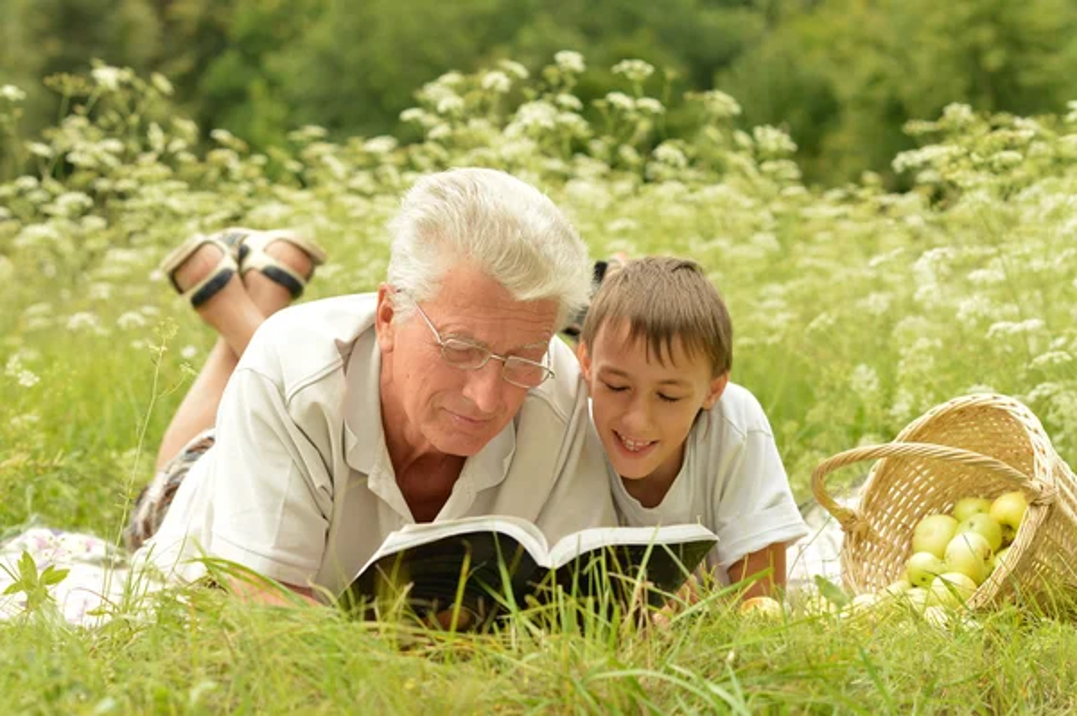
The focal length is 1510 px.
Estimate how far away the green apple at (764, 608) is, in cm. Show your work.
Endpoints: (740, 605), (783, 609)
Actual size ≈ 7.7 cm
Apparent size = sqrt((783 - 740)^2 + (609 - 605)^2) = 43 px
Distance from the camera = focal length * actual size / apparent size = 1510 * 7.7 / 43 = 270.4 cm
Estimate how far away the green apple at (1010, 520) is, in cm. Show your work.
Endpoints: (1007, 492), (1007, 543)
Actual size ≈ 12.9 cm
Apparent size = 543 - 492 = 51 px
Distance from the camera = focal length * actual size / apparent size = 1510 * 12.9 / 51 = 381.9 cm
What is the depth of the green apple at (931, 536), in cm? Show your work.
Endpoints: (912, 532), (956, 532)
Actual size ≈ 11.0 cm
Apparent size = 956 - 912 = 44 px
Distance from the camera = focal length * actual size / apparent size = 1510 * 11.0 / 44 = 377.5 cm
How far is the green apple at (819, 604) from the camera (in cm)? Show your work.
Endpoints: (802, 610), (840, 610)
Actual size ≈ 6.8 cm
Apparent size = 840 - 802 = 38 px
Distance from the camera = focal length * actual size / apparent size = 1510 * 6.8 / 38 = 270.2 cm
